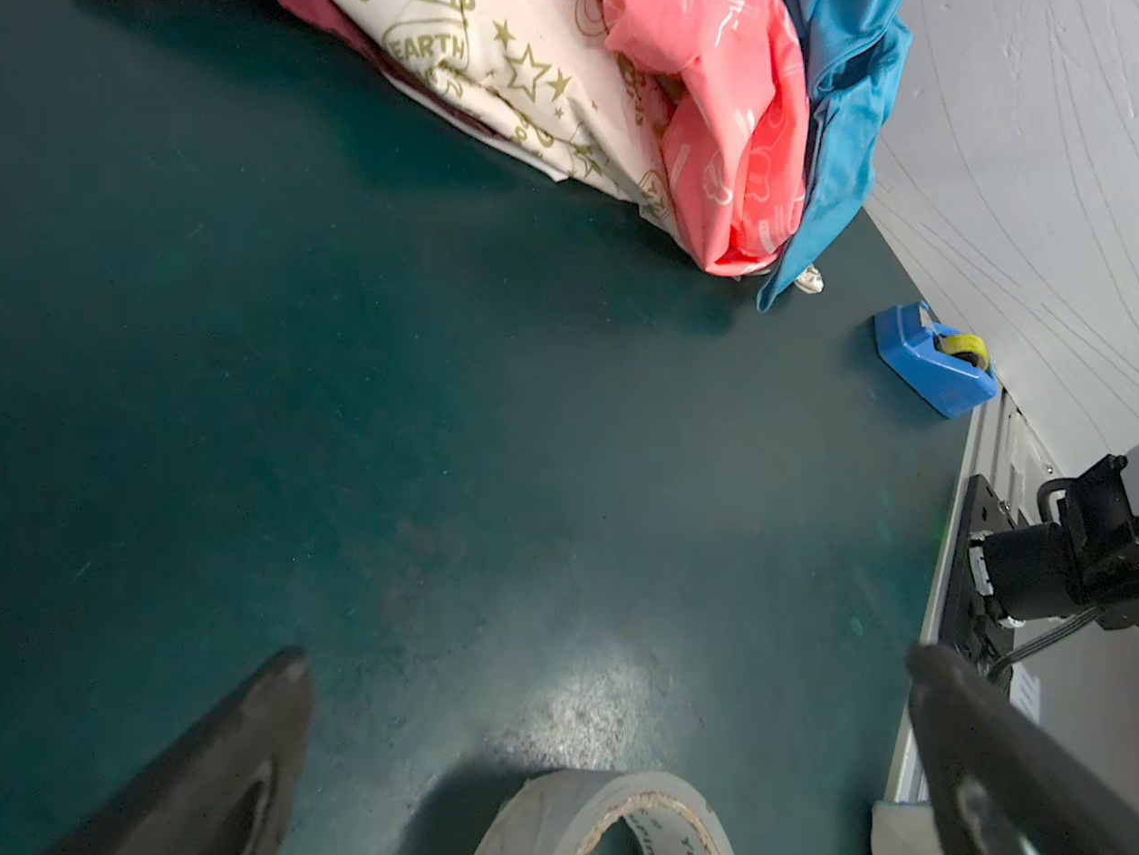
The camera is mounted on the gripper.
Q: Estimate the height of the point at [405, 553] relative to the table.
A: Approximately 0.0 cm
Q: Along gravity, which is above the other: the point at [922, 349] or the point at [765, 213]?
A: The point at [765, 213]
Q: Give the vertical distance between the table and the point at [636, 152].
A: Approximately 4.2 cm
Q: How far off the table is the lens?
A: Approximately 23.5 cm
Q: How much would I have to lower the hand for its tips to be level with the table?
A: Approximately 15.0 cm
